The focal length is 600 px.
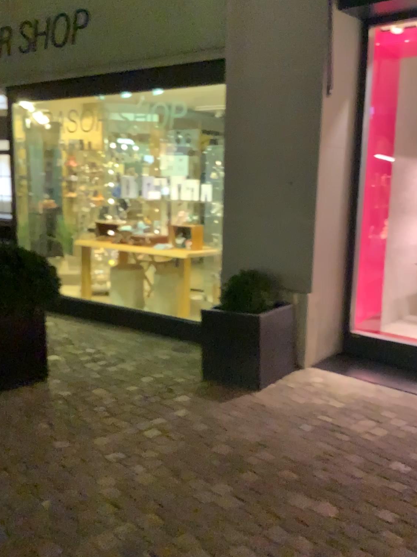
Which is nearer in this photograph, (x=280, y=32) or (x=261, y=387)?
(x=261, y=387)

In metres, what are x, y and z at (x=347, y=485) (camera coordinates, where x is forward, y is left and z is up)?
(2.73, -0.64, -0.95)

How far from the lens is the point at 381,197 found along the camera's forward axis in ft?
16.1

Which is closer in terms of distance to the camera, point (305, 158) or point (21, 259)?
point (21, 259)

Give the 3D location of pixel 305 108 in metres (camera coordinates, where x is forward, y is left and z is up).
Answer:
(4.26, -0.69, 1.21)

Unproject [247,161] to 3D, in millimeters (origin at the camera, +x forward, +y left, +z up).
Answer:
(4656, -302, 906)

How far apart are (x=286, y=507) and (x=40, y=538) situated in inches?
39.9

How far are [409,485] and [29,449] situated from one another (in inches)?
74.9

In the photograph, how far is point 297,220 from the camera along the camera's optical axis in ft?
14.5

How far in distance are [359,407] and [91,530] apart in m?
1.90

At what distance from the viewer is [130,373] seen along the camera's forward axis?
4333mm

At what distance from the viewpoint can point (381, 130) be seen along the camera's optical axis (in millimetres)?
4839

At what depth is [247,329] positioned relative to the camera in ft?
13.3

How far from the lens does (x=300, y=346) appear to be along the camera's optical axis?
14.6 ft

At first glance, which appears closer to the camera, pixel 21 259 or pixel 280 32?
pixel 21 259

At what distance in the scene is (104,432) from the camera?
3.33m

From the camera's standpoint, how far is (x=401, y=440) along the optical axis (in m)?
3.19

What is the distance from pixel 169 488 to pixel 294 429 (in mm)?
933

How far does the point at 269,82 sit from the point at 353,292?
1749mm

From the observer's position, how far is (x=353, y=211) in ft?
15.7

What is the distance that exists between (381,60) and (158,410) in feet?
10.4
